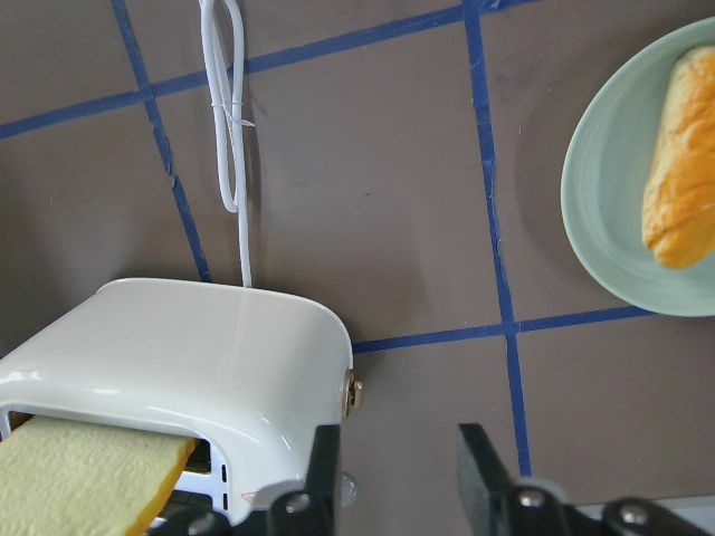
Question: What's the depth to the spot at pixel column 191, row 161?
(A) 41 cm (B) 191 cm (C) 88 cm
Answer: A

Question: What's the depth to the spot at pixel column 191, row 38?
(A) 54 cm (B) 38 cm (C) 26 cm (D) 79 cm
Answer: B

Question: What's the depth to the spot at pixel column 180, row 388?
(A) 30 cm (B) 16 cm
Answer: A

